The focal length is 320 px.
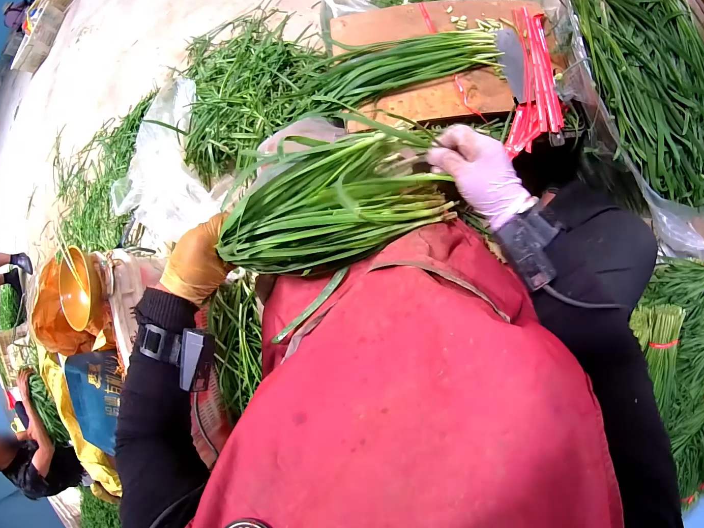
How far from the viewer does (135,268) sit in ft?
1.990

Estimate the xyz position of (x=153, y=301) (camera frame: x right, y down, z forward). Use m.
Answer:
(-0.223, 0.043, 0.301)

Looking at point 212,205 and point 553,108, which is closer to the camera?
point 553,108

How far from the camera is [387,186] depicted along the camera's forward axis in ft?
1.113

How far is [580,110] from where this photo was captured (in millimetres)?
477

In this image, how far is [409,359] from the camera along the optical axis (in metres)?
0.205

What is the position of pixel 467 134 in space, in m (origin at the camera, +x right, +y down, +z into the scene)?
(0.118, -0.134, 0.291)

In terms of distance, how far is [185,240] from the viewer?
1.070ft

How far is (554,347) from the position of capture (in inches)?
7.45

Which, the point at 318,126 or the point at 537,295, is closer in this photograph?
the point at 537,295

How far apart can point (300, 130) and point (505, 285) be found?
1.163 feet

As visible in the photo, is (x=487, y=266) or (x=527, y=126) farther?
(x=527, y=126)

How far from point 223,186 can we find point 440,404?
774 millimetres

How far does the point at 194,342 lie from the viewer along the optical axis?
29.4 cm

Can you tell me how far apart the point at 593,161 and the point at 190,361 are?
78.9 cm

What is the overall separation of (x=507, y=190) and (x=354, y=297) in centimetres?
18.5

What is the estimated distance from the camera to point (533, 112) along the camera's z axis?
0.490 meters

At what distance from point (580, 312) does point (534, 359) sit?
0.157 metres

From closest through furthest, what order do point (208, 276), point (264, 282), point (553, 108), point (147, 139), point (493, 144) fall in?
point (493, 144)
point (208, 276)
point (264, 282)
point (553, 108)
point (147, 139)

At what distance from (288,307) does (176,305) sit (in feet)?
0.507

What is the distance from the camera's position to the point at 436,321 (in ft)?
0.731

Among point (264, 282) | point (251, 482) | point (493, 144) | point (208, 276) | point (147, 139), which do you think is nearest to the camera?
point (251, 482)

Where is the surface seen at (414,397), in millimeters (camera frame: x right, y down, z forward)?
(37, 83, 180)
